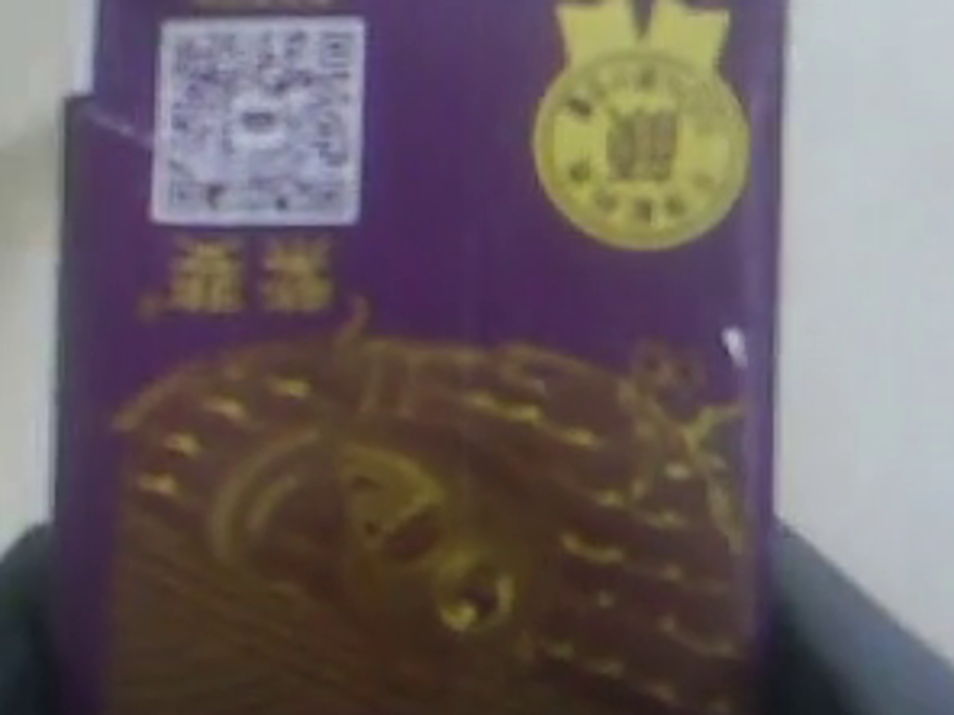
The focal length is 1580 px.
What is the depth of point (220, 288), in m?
0.102
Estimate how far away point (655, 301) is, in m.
0.101
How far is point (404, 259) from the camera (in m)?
0.101
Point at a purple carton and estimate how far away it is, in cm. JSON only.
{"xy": [423, 214], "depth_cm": 10.2}
